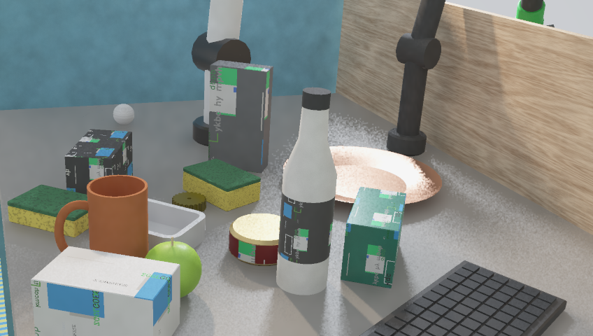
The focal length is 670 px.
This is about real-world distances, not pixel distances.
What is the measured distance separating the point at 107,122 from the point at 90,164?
39.4cm

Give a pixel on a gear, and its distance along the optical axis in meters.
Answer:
[190,201], 0.948 meters

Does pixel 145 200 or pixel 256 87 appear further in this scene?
pixel 256 87

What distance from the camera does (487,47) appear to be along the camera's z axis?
3.721ft

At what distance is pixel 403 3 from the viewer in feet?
4.423

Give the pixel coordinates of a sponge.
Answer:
(46, 208)

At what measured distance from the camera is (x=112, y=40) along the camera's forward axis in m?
1.398

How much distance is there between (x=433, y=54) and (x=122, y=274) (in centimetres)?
74.2

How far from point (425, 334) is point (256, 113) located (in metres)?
0.506

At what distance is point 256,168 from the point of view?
1.103 m

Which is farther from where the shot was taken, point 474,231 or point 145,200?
point 474,231

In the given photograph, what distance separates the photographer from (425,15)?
3.841 ft

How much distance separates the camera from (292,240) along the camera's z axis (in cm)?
74.4

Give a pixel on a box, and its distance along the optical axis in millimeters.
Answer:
[98,158], 918 millimeters

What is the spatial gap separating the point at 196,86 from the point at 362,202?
0.778m

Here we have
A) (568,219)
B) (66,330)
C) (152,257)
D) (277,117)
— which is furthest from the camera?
(277,117)

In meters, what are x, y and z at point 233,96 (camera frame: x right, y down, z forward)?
(-0.101, -0.114, 1.069)

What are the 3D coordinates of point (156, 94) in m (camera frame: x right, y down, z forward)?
(-0.307, -0.161, 1.479)

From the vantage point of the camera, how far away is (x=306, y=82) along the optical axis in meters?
1.624

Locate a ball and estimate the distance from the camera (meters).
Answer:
[123,114], 1.270 meters

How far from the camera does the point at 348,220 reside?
78.2 cm
